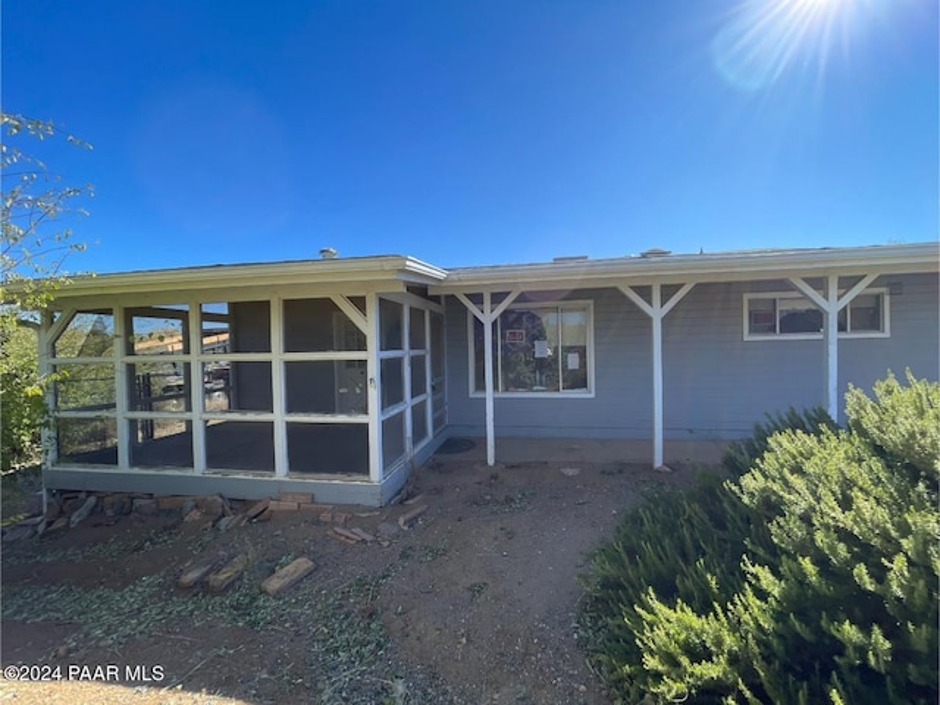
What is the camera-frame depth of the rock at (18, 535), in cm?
480.5
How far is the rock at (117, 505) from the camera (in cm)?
503.9
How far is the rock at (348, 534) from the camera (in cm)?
410.9
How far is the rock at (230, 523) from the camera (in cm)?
450.8
